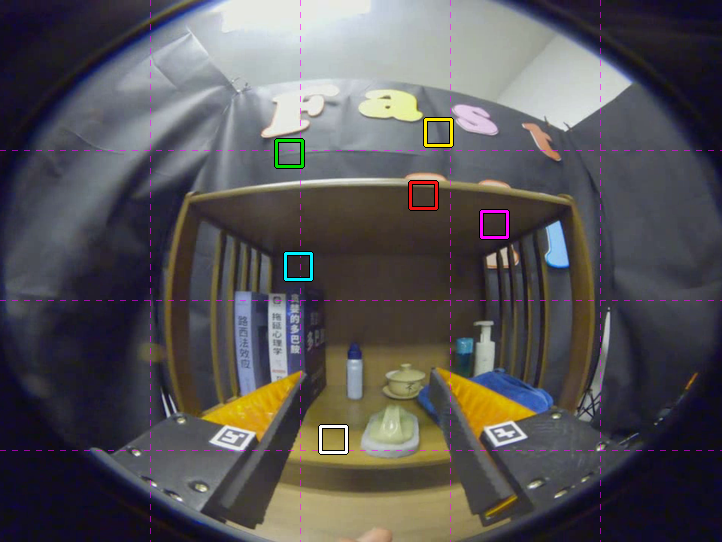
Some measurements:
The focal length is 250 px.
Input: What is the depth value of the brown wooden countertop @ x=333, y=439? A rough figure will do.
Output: 0.27 metres
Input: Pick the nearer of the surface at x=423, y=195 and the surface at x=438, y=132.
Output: The surface at x=423, y=195
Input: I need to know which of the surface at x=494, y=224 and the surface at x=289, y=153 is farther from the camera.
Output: The surface at x=289, y=153
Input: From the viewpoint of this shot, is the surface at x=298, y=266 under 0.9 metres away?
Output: Yes
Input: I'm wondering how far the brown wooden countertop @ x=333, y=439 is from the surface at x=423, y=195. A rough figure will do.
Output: 0.41 metres
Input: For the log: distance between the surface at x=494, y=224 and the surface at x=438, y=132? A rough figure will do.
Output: 0.59 metres
